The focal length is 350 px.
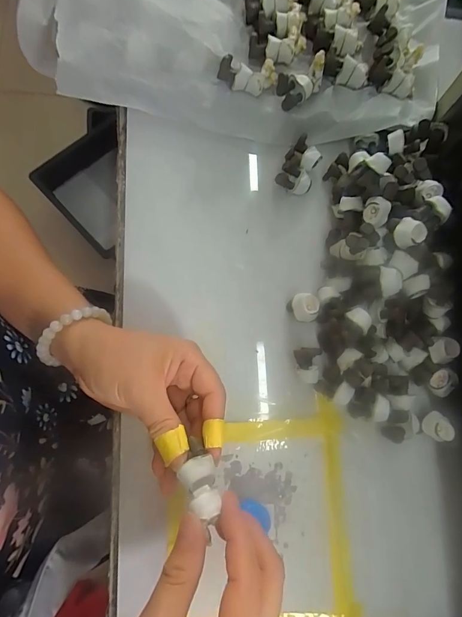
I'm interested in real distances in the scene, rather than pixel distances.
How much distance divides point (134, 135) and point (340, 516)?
14.63 inches

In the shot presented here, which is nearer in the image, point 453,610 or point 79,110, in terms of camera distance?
point 453,610

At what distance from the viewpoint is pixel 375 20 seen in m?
0.313

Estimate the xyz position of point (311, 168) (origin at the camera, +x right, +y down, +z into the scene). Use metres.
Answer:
(0.072, -0.124, 0.308)

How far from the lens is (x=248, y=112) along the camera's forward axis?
317 mm

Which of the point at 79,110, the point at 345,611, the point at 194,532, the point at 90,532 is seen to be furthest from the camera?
the point at 79,110

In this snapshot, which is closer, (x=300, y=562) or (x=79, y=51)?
(x=300, y=562)

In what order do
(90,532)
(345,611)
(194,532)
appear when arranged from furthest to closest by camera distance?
(90,532), (345,611), (194,532)

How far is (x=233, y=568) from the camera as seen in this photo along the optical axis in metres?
0.161

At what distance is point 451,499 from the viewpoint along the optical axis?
0.271 m

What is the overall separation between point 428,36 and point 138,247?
0.343 m

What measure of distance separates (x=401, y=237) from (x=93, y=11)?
339 millimetres

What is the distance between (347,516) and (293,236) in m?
0.236

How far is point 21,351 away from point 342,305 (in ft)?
0.841

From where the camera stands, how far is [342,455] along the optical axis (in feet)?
0.897

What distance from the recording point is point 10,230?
286 mm

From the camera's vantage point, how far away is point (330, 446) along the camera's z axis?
268mm

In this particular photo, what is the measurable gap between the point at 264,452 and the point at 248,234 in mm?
183

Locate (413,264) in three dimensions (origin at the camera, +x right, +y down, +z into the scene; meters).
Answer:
(0.138, -0.033, 0.255)

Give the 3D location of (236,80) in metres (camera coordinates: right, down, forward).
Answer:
(0.005, -0.192, 0.299)

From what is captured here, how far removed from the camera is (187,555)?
6.70 inches

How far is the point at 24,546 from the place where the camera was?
0.247 metres
